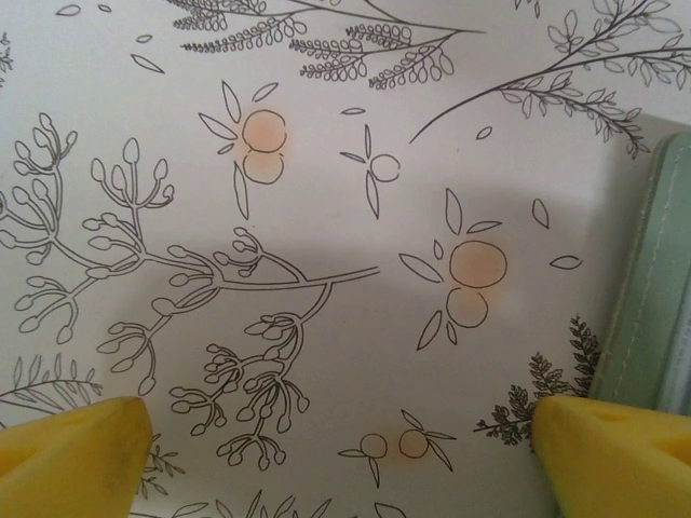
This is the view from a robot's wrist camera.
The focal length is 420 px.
Q: From the wrist camera view, is the sage-green folding wallet @ (644,369) on the gripper's left side?
[A] Yes
[B] No
A: B
Q: Tell me how far into the scene the sage-green folding wallet @ (644,369) sits, measured from the camera.
[A] 53 millimetres
[B] 91 millimetres
[C] 31 millimetres
A: B
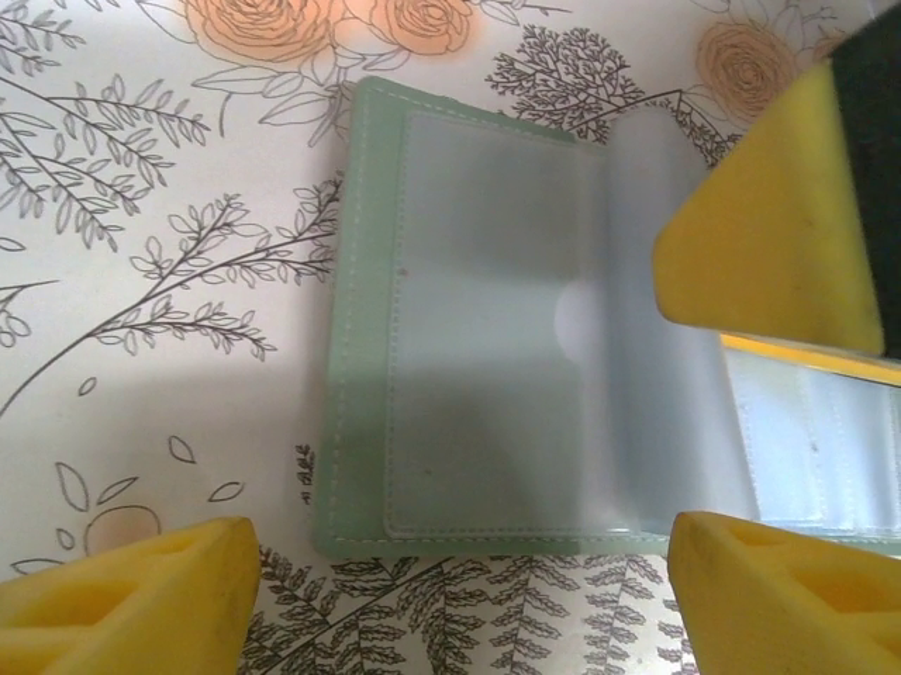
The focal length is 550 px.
Q: From the wrist camera view, is the sage-green card holder @ (517,407) on the gripper's left side?
[A] Yes
[B] No
A: B
Q: Tell me how far into the scene the sage-green card holder @ (517,407) sits, measured from the camera.
[A] 123 millimetres
[B] 214 millimetres
A: A
